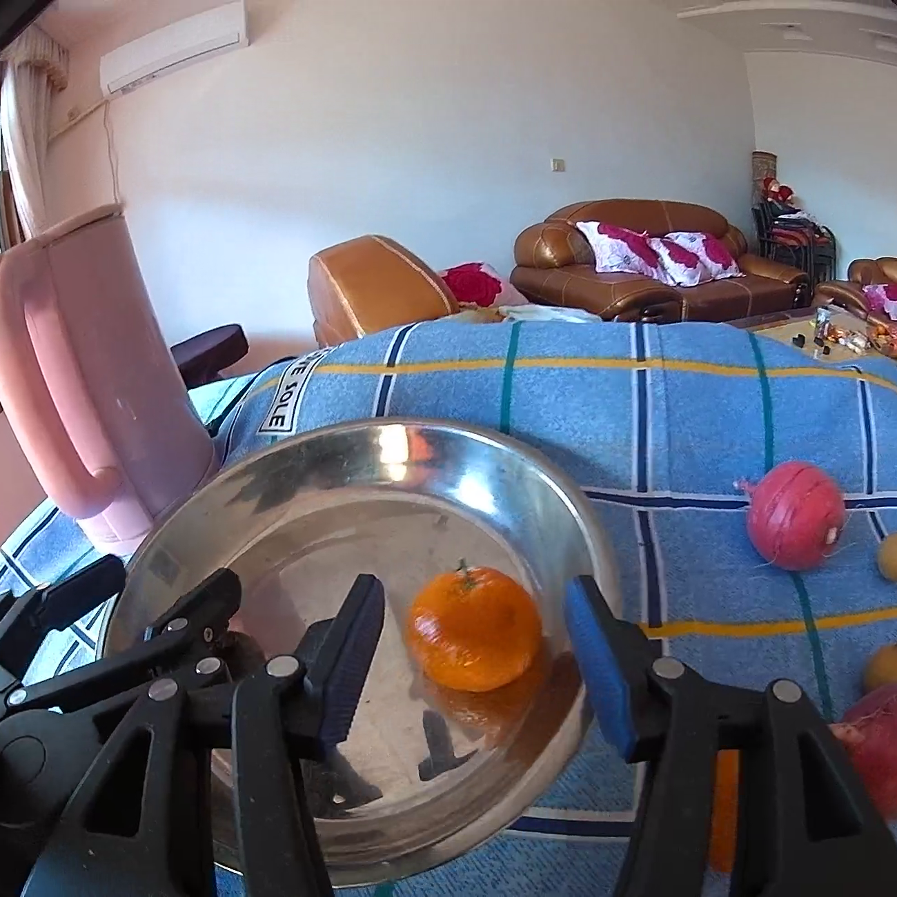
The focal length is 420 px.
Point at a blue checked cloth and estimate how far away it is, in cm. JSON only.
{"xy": [657, 419], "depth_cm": 21.6}
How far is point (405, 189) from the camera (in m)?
1.880
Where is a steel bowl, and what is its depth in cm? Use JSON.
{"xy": [434, 767], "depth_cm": 12.2}
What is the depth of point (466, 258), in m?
2.215
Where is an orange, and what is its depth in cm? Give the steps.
Pixel: (472, 627)
Opposite edges: (416, 660), (531, 597)
Size in pixels = √((531 − 416)² + (660 − 597)²) = 131 px
Physical size ≈ 4.4 cm
Depth = focal length × physical size / size in pixels = 420 × 4.4 / 131 = 14.1 cm
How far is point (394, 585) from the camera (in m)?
0.192
